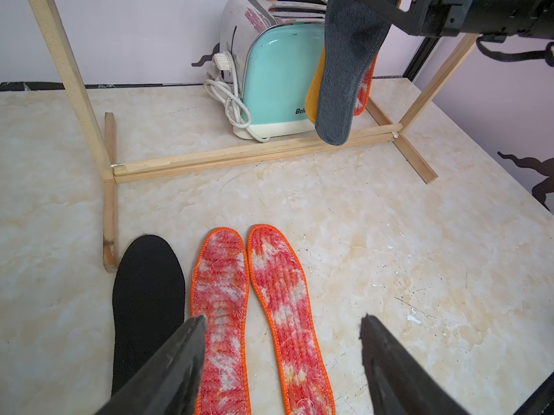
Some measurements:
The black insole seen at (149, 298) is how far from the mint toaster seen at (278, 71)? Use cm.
Approximately 35.9 centimeters.

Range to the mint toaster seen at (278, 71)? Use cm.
Approximately 37.3 centimeters.

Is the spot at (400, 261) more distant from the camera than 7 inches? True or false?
True.

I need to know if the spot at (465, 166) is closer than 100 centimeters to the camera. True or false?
True.

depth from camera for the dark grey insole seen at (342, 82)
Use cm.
Approximately 30.9 centimeters.

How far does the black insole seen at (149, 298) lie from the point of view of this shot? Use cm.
Approximately 28.3 centimeters.

